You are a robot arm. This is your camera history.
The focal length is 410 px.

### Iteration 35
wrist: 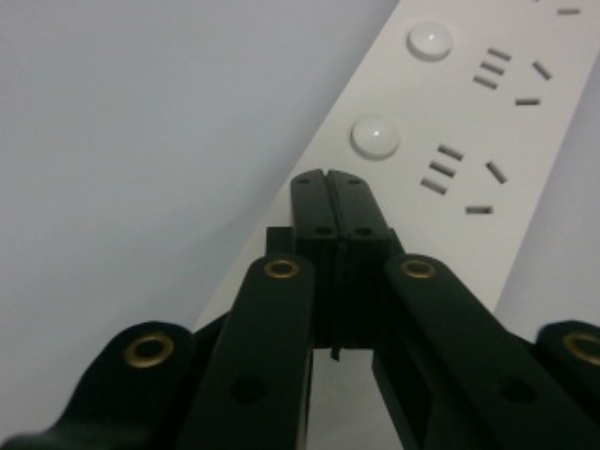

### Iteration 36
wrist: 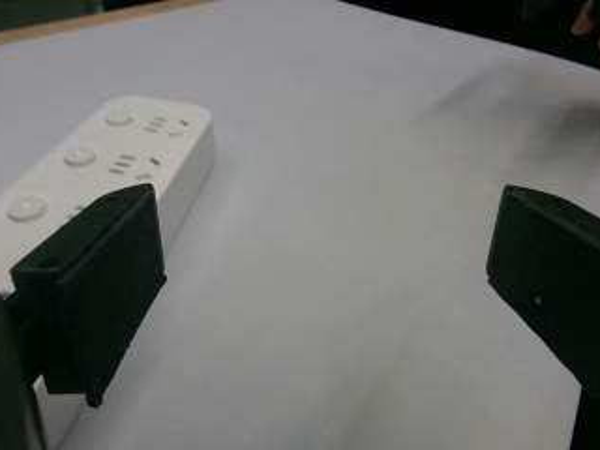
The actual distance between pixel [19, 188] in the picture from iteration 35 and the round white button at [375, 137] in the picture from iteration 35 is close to 13.7 centimeters.
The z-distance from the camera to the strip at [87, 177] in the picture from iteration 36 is 19.3 centimeters.
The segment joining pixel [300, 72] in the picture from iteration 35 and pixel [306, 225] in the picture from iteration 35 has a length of 11.1 centimeters.
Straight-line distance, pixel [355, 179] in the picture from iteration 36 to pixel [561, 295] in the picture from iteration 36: 19.1 centimeters.
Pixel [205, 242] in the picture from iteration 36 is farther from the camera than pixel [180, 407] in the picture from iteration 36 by 6.5 centimeters.
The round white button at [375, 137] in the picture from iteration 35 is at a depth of 12.4 centimeters.
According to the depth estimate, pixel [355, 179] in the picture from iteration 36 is 26.5 centimeters from the camera.
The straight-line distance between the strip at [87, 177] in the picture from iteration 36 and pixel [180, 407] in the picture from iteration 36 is 11.6 centimeters.
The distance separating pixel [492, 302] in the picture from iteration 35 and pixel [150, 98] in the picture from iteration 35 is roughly 15.0 centimeters.
